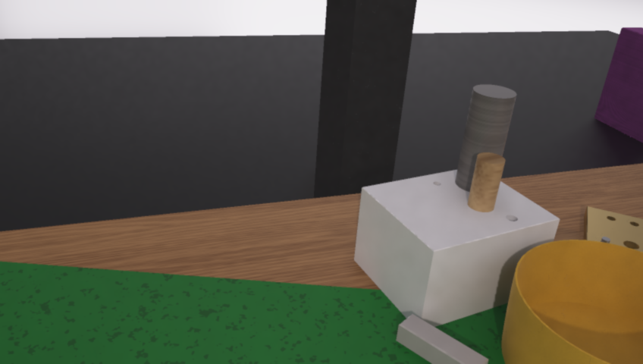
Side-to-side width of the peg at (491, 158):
1.7 cm
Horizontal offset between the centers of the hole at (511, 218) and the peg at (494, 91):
4.7 cm
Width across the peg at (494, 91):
2.8 cm
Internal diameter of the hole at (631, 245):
1.2 cm
